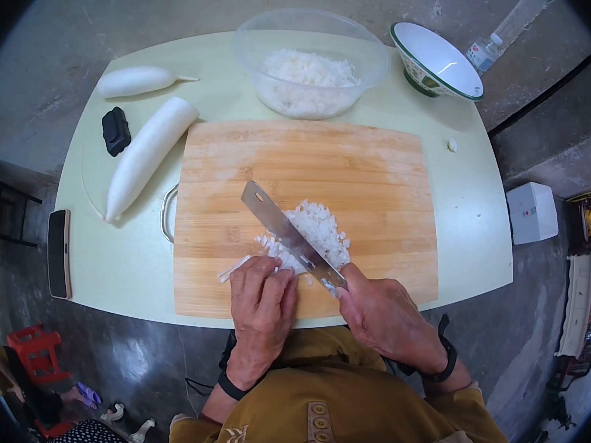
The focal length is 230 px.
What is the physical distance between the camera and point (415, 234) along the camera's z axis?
0.985 feet

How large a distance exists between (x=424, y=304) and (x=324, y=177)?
24.0 centimetres

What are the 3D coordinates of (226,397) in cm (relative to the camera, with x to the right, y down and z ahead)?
(-9.3, 23.2, 22.3)

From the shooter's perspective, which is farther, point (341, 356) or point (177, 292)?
point (341, 356)

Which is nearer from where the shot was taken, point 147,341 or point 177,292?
point 177,292

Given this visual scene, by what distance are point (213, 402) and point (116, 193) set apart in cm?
32.4

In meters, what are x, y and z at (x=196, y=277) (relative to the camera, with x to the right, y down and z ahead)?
(-0.126, 0.071, 0.265)

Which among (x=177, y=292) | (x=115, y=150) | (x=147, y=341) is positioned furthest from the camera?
(x=147, y=341)

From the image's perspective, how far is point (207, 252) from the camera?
27.3 centimetres

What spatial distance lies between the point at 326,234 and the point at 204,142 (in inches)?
8.47

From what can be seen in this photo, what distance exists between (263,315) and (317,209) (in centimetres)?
14.6

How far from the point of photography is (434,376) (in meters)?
0.172

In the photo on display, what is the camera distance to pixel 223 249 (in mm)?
275

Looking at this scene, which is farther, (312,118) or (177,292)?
(312,118)

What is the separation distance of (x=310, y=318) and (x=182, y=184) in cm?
24.6

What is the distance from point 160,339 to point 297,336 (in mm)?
890

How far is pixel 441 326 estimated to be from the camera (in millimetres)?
230

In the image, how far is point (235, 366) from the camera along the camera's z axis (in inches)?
9.17

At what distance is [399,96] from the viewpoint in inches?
14.68

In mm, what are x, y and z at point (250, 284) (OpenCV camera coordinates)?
(-45, 63, 217)

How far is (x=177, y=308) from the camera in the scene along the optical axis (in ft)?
0.840

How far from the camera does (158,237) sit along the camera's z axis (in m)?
0.283

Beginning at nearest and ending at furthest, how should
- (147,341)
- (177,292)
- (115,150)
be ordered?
(177,292), (115,150), (147,341)
